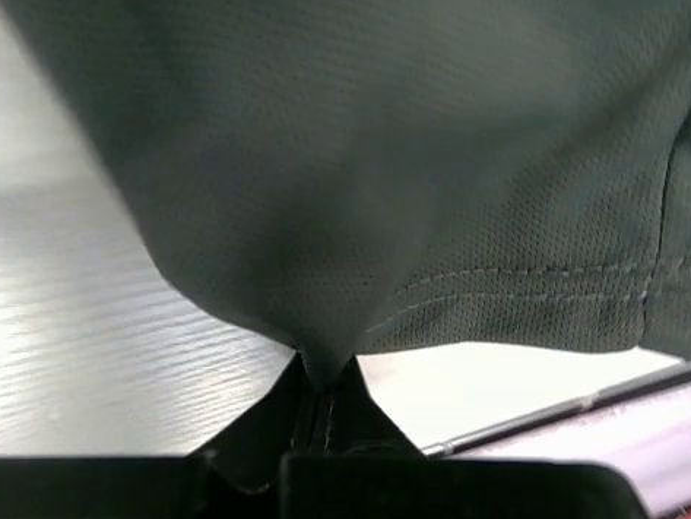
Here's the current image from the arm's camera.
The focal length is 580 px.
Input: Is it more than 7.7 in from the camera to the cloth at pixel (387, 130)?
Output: Nope
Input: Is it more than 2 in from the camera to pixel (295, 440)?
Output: Yep
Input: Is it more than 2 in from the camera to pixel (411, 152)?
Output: Yep
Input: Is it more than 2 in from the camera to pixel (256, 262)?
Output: Yep
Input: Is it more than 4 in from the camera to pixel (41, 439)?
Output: Yep
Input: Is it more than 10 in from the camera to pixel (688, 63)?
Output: Nope
